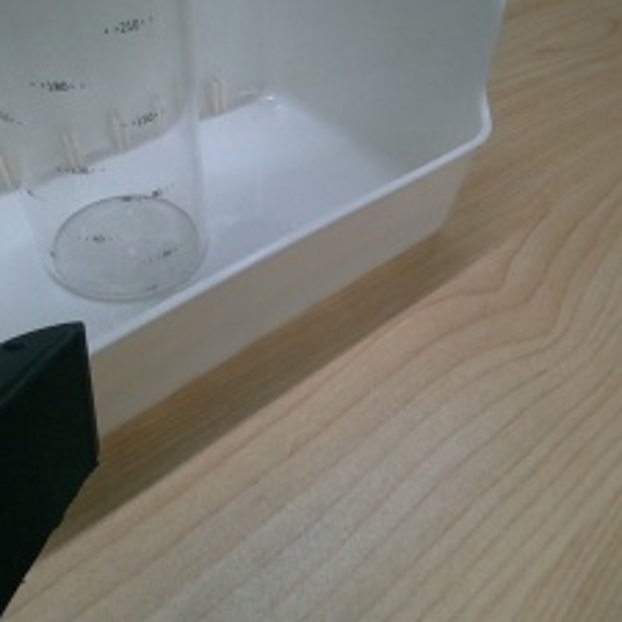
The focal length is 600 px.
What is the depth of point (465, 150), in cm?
19.7
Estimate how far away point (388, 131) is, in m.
0.260
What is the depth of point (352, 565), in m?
0.157
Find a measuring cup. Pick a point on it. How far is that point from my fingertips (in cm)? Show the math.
Where the fingertips would meet: pixel (364, 341), depth: about 11.2 cm
Measuring cup: pixel (78, 37), depth: about 14.3 cm
Forward = object depth - fingertip depth = 14.3 - 11.2 = 3.1 cm
Right of the fingertips: about -6.5 cm
Down from the fingertips: about -7.1 cm
Distance = sqrt(forward^2 + right^2 + down^2) = sqrt(3.1^2 + (-6.5)^2 + (-7.1)^2) = 10.1 cm
